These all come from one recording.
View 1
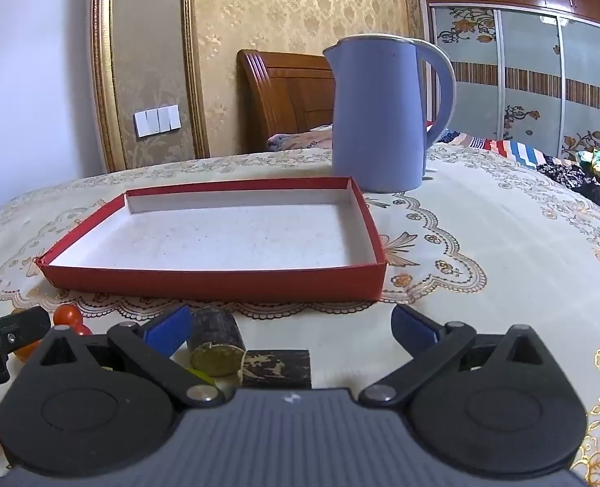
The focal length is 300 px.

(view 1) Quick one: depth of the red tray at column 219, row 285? 20.8cm
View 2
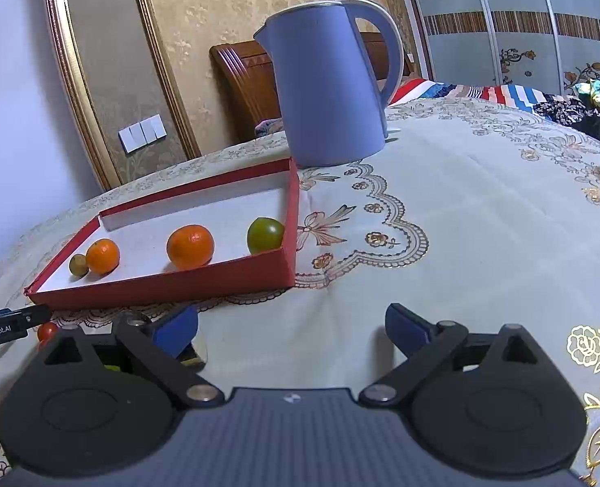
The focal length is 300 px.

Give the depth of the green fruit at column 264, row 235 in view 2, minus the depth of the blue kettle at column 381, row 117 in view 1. -15.5cm
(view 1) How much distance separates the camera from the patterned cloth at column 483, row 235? 29.2cm
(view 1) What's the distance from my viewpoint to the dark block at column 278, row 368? 13.5cm
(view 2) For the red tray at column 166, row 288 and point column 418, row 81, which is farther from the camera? Point column 418, row 81
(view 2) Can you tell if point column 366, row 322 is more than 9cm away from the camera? Yes
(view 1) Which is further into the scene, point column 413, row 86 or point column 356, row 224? Point column 413, row 86
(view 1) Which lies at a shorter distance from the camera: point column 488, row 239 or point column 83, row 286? Point column 83, row 286
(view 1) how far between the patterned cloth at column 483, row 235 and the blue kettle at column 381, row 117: 20.7cm
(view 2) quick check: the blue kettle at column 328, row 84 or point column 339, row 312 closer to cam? Point column 339, row 312
